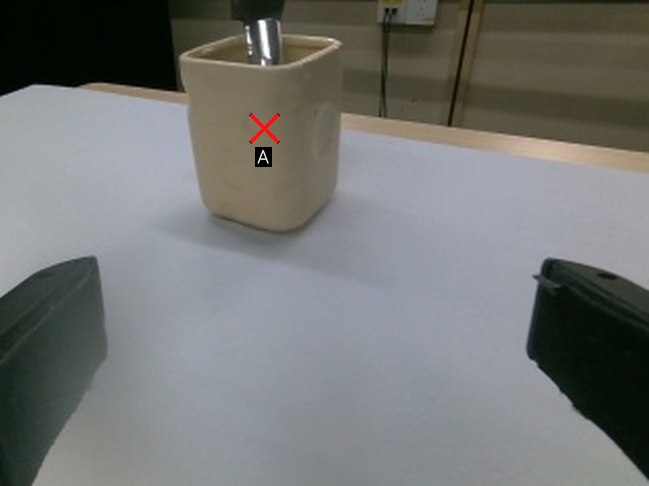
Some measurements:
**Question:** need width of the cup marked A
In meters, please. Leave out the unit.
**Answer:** 0.095

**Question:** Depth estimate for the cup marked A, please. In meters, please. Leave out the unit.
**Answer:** 0.245

